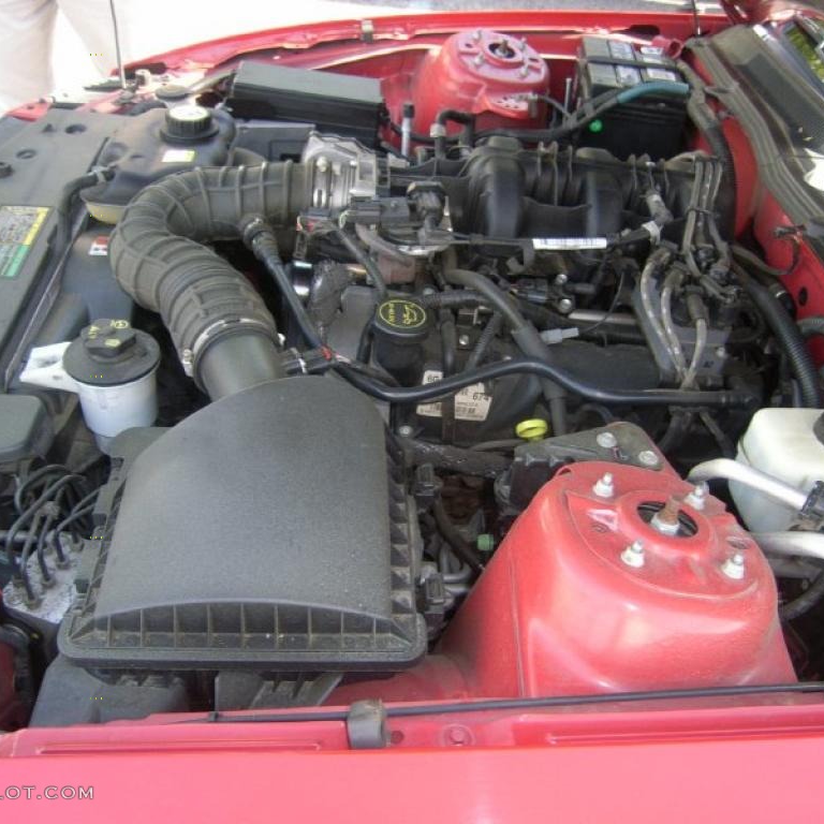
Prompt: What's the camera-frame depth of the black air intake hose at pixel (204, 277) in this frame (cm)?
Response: 131.6 centimeters

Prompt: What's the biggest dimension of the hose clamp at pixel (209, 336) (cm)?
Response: 8.8 centimeters

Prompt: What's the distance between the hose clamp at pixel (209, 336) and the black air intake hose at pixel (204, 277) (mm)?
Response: 103 millimeters

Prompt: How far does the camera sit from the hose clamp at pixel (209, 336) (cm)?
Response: 124.7 centimeters

